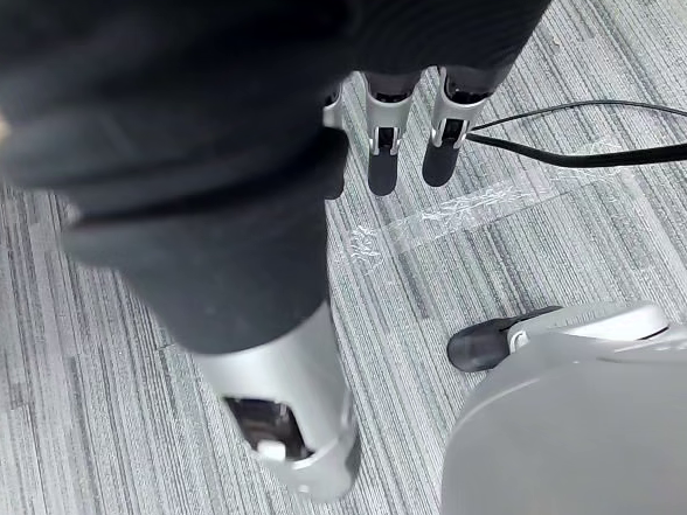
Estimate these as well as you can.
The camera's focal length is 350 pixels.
> Does the point at (x=573, y=373) or the point at (x=16, y=190) sit farther from the camera?
The point at (x=16, y=190).
> Does the point at (x=208, y=108) or the point at (x=492, y=445) sit farther from the camera?
The point at (x=492, y=445).
> Does the point at (x=649, y=95) or the point at (x=528, y=21) sit farther from the camera?
The point at (x=649, y=95).
> Range to the point at (x=630, y=438)?
12.6 cm.
> Using depth, how far is the point at (x=630, y=438) from the point at (x=649, y=95)?
62.1 cm.
